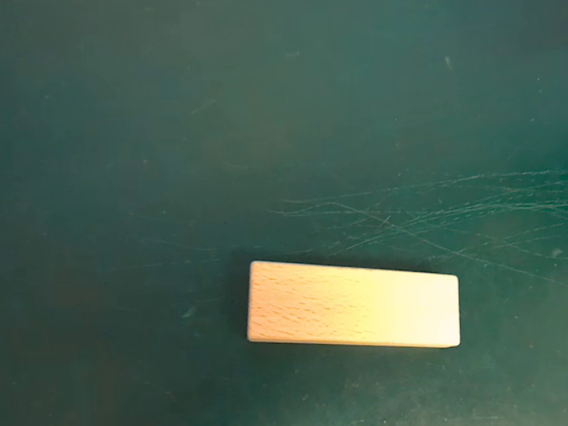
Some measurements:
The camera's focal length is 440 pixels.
Q: Depth of the spot at (531, 191) from the viewer?
Options: 10.0 cm | 20.2 cm
A: 20.2 cm
Q: Please give distance of the spot at (341, 72) from the spot at (567, 29).
Options: 13.4 cm | 6.1 cm | 63.6 cm | 29.2 cm
A: 13.4 cm
Q: Determine whether the spot at (341, 72) is located at a distance greater than 30 cm from the camera.
Options: No | Yes
A: No
Q: What distance separates the spot at (326, 23) from the spot at (114, 307)?
Options: 14.8 cm | 8.8 cm
A: 14.8 cm
Q: Is the spot at (114, 307) farther from the camera than the spot at (417, 30)?
Options: No | Yes
A: No
Q: Kindly provide the distance between the spot at (438, 158) and the spot at (531, 191).
Options: 16.5 cm | 5.1 cm | 29.8 cm | 9.1 cm
A: 5.1 cm
Q: Report the depth value at the spot at (326, 23).
Options: 9.8 cm | 21.6 cm
A: 21.6 cm
